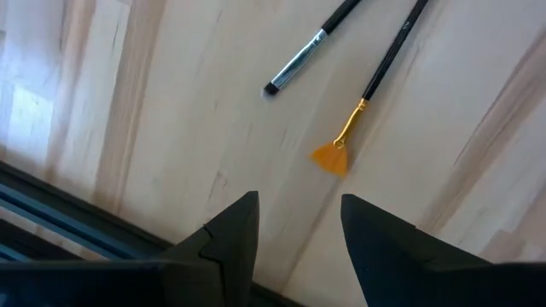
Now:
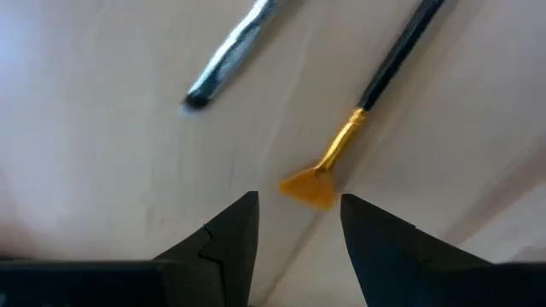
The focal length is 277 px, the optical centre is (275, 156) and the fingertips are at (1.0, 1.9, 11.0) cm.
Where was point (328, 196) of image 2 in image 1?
[344, 165]
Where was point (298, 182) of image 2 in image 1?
[323, 152]
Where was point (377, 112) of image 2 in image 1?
[373, 102]
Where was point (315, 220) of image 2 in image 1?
[335, 185]
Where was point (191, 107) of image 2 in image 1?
[267, 93]
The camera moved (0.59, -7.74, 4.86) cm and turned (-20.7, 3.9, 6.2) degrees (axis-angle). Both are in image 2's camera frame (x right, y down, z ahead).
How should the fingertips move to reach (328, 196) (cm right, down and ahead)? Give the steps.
Match in image 1: (344, 165)
Lens distortion: small
Corrected for the turn = (344, 165) rotated by (20.7, -3.9, -6.2) degrees = (323, 55)
Disparity in y = 55 − 196 = -141 px
Pixels from centre = 55 − 156 = -101 px
Depth = (focal length × move down − pixels from centre × move ahead) / disparity = (277 × (-7.74) − (-101) × 4.86) / (-141) = (-2143.98 − (-490.86)) / (-141) = -1653.12 / (-141) = 11.7 cm
Right of the camera = (x − centre x) × depth / focal length = (328 − 275) × 11.7 / 277 = 2.2 cm
Down from the camera = (y − centre y) × depth / focal length = (196 − 156) × 11.7 / 277 = 1.7 cm
Offset = (right, down, depth) − fingertips = (2.2, 1.7, 11.7) − (1.0, 1.9, 11.0) = (1.2, -0.2, 0.7) cm
Between the fingers? maybe
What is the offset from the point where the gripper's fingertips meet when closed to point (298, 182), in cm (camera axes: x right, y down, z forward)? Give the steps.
Match in image 1: (323, 152)
Lens distortion: small
Corrected for the turn = (323, 152) rotated by (20.7, -3.9, -6.2) degrees = (300, 43)
Disparity in y = 43 − 182 = -139 px
Pixels from centre = 43 − 156 = -113 px
Depth = (focal length × move down − pixels from centre × move ahead) / disparity = (277 × (-7.74) − (-113) × 4.86) / (-139) = (-2143.98 − (-549.18)) / (-139) = -1594.8 / (-139) = 11.5 cm
Right of the camera = (x − centre x) × depth / focal length = (298 − 275) × 11.5 / 277 = 1.0 cm
Down from the camera = (y − centre y) × depth / focal length = (182 − 156) × 11.5 / 277 = 1.1 cm
Offset = (right, down, depth) − fingertips = (1.0, 1.1, 11.5) − (1.0, 1.9, 11.0) = (0.0, -0.8, 0.5) cm
Between the fingers? maybe
